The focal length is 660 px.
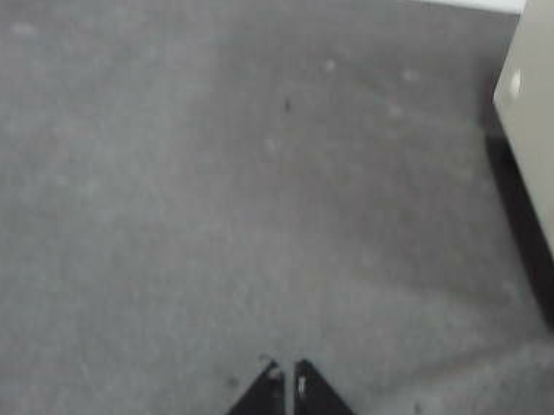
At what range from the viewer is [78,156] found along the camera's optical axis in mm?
388

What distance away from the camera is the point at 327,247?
0.344m

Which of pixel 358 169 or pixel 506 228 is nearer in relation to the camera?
pixel 506 228

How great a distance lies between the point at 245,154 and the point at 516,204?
0.166m

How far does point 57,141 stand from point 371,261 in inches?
7.88

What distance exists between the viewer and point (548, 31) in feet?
1.172

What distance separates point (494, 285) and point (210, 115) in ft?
0.708

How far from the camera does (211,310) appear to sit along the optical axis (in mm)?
298

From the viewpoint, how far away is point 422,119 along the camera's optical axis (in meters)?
0.476

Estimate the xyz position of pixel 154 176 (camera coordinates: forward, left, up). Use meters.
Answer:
(0.380, 0.069, 0.017)

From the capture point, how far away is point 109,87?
1.522 feet

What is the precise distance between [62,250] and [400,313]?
164mm

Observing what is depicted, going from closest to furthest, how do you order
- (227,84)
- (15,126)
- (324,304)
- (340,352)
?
(340,352), (324,304), (15,126), (227,84)

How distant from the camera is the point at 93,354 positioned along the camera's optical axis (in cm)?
27.1

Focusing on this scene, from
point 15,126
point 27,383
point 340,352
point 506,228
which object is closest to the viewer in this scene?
point 27,383

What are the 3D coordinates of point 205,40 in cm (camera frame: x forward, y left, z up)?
(54.9, 5.8, 13.7)

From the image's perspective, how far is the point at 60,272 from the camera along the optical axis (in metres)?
0.308

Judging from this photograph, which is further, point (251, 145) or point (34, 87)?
point (34, 87)

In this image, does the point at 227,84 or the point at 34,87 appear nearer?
the point at 34,87

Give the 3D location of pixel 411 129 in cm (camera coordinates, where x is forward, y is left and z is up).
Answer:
(46.1, -9.3, 5.4)

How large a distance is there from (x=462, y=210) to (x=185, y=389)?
0.202m

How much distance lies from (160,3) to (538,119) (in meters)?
0.375

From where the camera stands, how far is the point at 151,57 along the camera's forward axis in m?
0.510
